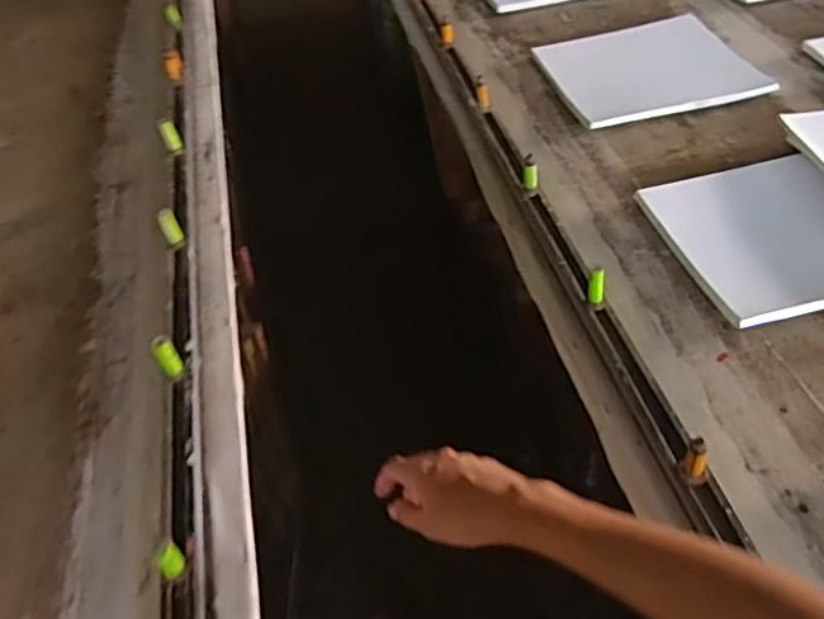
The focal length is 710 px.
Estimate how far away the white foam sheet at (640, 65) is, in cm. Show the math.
Endpoints: (532, 49), (778, 88)
Physical size ≈ 35.3 cm
Size in pixels = √((778 − 532)² + (88 − 49)²) = 249 px
Distance = focal length × physical size / size in pixels = 710 × 35.3 / 249 = 100.7 cm
